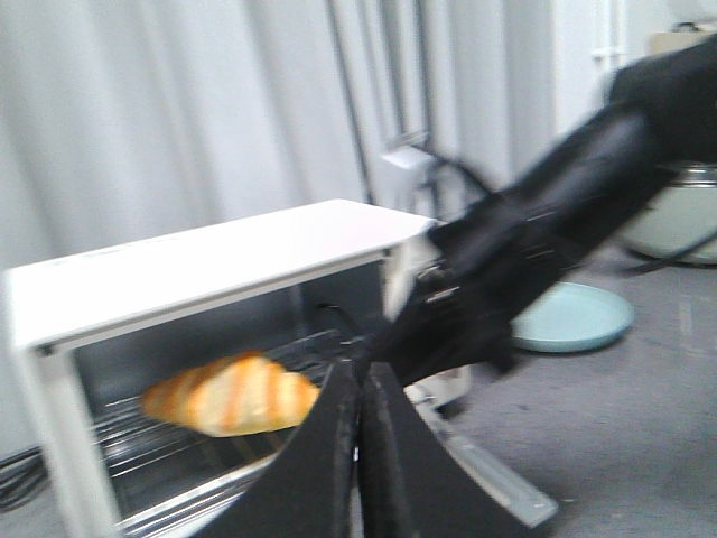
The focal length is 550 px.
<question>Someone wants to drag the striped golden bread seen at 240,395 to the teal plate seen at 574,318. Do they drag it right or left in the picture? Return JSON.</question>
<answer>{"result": "right"}</answer>
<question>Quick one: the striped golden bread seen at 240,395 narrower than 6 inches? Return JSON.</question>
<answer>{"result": true}</answer>
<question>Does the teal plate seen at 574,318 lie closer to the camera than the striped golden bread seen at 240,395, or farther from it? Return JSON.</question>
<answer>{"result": "farther"}</answer>
